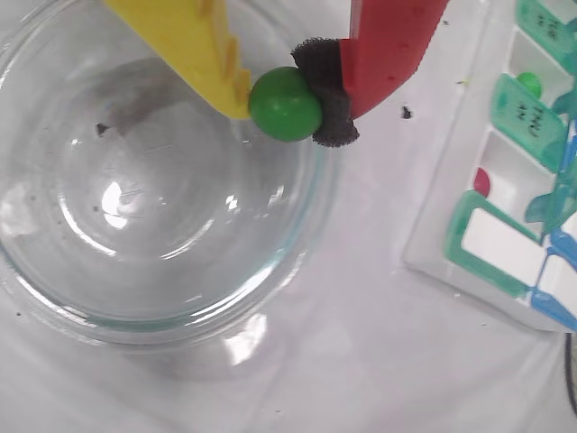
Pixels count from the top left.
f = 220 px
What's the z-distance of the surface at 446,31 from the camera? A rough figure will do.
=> 161 mm.
